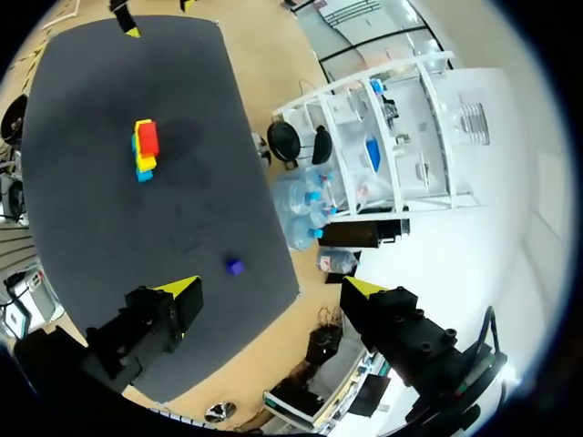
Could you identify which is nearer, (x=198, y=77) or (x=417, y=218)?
(x=198, y=77)

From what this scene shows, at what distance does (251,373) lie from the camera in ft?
4.181

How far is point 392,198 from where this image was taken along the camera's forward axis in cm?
165.1

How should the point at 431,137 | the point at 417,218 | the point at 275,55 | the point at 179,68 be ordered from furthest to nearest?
1. the point at 275,55
2. the point at 417,218
3. the point at 431,137
4. the point at 179,68

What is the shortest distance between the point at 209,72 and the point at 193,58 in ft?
0.249

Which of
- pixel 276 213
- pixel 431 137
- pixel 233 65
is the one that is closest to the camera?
pixel 276 213

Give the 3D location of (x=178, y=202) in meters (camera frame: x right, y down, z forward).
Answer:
(-0.235, -0.022, 0.405)

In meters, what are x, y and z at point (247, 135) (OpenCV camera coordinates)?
(-0.099, -0.237, 0.556)

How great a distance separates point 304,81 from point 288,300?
2583 millimetres

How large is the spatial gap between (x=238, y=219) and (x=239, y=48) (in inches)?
75.38

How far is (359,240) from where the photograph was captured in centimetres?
171.8

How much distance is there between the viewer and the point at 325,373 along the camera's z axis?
189.9 cm

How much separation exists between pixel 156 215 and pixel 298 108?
5.196 ft

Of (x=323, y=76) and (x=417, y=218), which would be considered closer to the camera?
(x=417, y=218)

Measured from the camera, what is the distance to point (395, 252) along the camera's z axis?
1.896 metres

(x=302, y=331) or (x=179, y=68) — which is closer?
(x=179, y=68)

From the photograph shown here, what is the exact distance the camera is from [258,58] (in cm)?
157.8

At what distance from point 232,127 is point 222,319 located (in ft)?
1.814

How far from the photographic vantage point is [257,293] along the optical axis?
55.6cm

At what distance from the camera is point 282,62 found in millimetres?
1855

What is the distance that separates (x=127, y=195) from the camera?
0.316m

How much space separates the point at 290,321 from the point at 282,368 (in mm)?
606

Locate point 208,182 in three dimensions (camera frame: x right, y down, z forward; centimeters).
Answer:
(-18.1, -7.5, 46.4)
